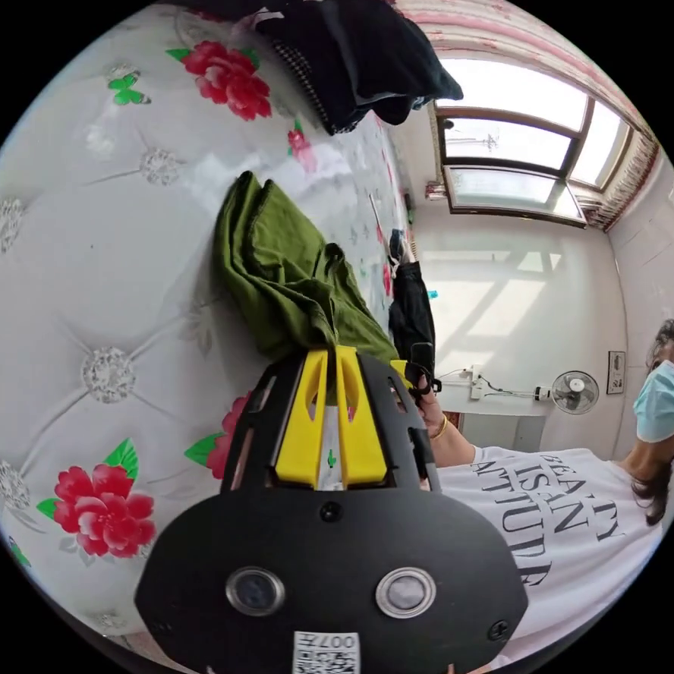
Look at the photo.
The camera sees the surface at (362,190) at a depth of 53.5cm.
The distance from the camera to the surface at (184,414) comes out to 13.1cm.
The surface at (159,462) lies at roughly 10.4cm from the camera.
Along the camera's viewing axis, the surface at (329,162) is 34.4cm out.
From where the picture was taken, the surface at (178,189) is about 11.3cm away.
The estimated distance from the surface at (362,190) to the surface at (458,316) is 171.5cm.
The surface at (500,193) appears at a camera distance of 142.9cm.
By my estimate, the surface at (458,316) is 184.3cm from the camera.
